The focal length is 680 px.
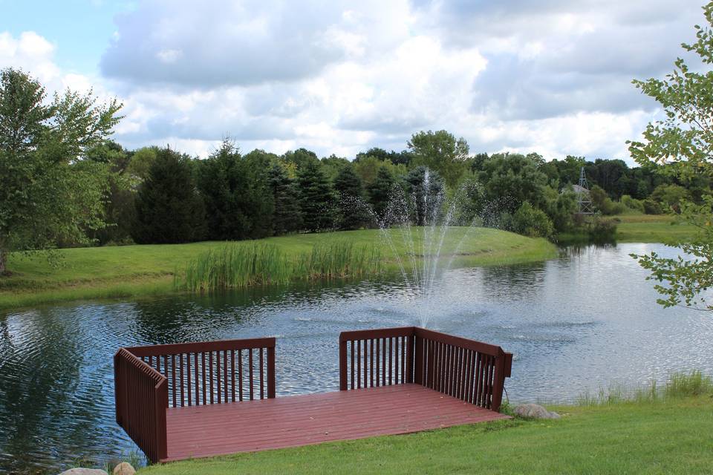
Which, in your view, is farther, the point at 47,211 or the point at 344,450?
the point at 47,211

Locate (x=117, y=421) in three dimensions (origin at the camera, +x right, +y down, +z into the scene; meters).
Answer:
(-3.76, 2.90, 10.66)

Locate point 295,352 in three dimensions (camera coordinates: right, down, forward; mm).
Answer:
(-1431, 2730, 15992)

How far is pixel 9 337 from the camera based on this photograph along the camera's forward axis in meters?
18.3

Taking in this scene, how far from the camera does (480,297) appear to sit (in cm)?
2600

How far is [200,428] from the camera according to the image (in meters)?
9.58

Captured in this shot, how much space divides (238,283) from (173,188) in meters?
11.1

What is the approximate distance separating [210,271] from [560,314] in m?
14.4

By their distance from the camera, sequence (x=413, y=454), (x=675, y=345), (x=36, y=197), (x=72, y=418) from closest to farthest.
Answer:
1. (x=413, y=454)
2. (x=72, y=418)
3. (x=675, y=345)
4. (x=36, y=197)

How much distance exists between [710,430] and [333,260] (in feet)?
84.6

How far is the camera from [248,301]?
978 inches

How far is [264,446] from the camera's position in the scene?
878 centimetres

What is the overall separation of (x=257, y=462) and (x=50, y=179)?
19.1 metres

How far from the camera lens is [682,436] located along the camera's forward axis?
23.2ft

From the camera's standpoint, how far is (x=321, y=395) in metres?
11.3

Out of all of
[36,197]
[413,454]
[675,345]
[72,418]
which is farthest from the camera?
[36,197]

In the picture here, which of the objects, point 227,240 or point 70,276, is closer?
point 70,276

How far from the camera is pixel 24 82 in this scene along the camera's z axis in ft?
80.0

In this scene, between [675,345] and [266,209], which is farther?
[266,209]

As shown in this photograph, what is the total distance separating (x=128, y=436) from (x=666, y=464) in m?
7.76

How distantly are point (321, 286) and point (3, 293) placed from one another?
12.3m

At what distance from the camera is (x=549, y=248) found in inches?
2082

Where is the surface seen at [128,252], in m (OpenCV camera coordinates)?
(-10.87, 0.72, 32.19)
